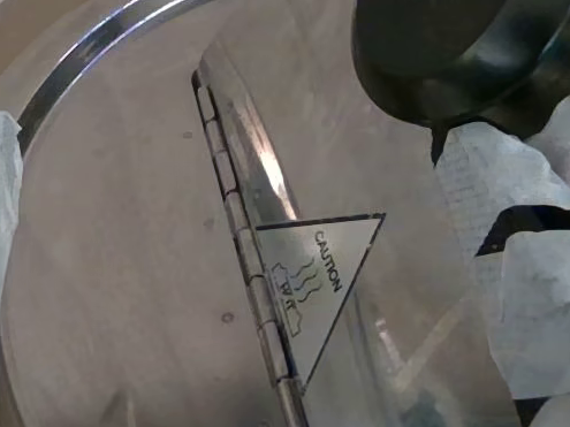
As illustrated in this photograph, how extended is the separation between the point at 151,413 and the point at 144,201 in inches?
2.31

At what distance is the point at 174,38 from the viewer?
0.238 metres

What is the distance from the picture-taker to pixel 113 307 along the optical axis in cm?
18.0

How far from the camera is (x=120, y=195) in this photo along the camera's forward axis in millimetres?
199

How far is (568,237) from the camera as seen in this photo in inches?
3.75

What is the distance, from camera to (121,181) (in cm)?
20.2

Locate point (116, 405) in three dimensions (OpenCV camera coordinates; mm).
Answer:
(-38, 43, 165)

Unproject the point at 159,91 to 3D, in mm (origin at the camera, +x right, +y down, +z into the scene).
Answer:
(-39, -38, 224)

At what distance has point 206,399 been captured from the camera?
0.552 feet

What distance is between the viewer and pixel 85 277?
184mm

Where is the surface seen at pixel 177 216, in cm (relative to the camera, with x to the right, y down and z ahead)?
(-2.9, 0.1, 19.7)

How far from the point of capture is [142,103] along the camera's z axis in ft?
0.721

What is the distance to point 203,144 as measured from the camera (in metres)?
0.211
